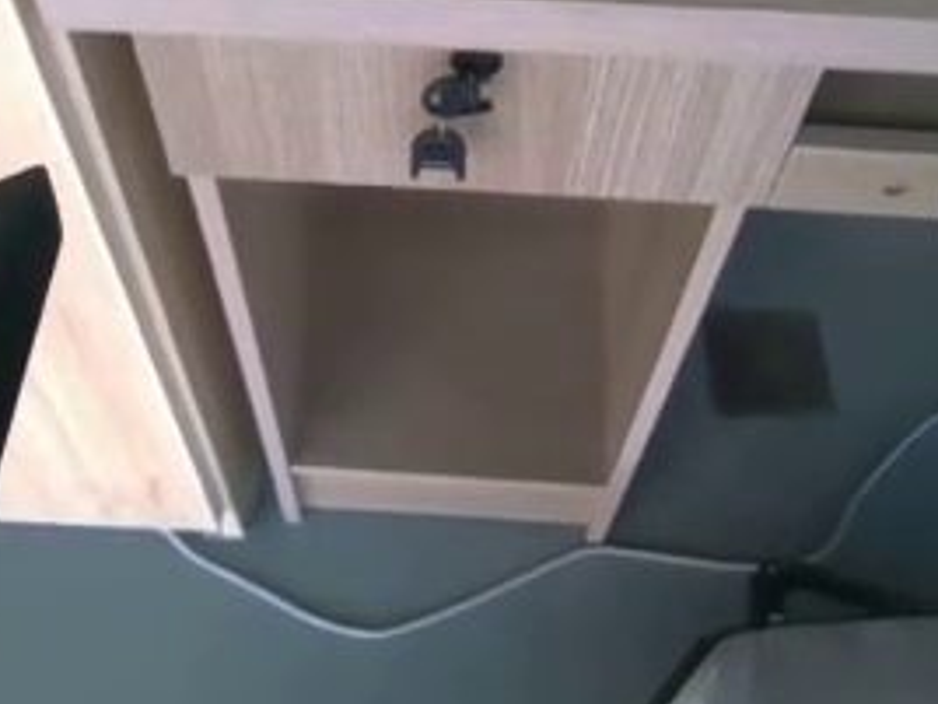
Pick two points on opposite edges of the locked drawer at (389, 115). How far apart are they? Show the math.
Real size ≈ 28.4 cm
Edge pixels: (152, 104), (788, 136)
Size in pixels = √((788 − 152)² + (136 − 104)²) = 637 px
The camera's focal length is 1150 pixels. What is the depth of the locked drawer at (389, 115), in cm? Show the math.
Distance from the camera = focal length × real size ÷ size in pixels = 1150 × 28.4 ÷ 637 = 51.3 cm
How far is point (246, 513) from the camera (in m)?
1.031
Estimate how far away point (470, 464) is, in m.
0.961
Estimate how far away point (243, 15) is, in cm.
44.3
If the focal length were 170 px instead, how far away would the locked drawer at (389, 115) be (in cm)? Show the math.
Distance from the camera = focal length × real size ÷ size in pixels = 170 × 28.4 ÷ 637 = 7.6 cm
